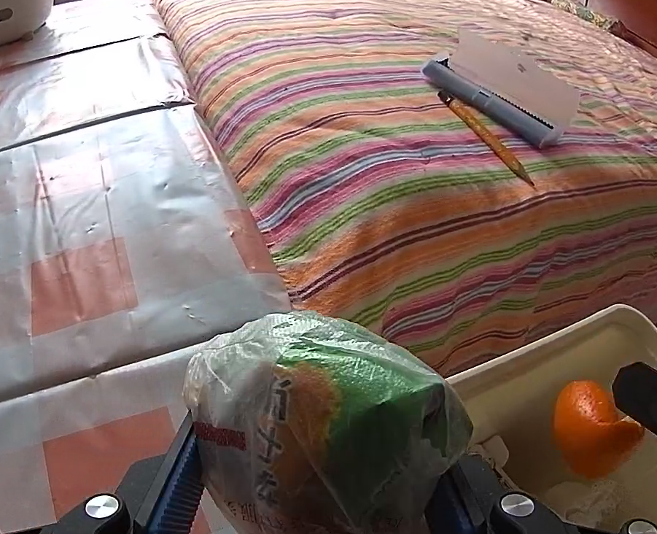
The image puts pixel <456, 514> at a depth of 7.3 cm.
Between pixel <200, 128> and pixel <185, 176>, the distance is 7.2 cm.
In the real scene, pixel <628, 425> and pixel <320, 181> are separated by 23.6 cm, point to point.
Straight-line distance, pixel <364, 17> to pixel <456, 514>: 69.2 cm.
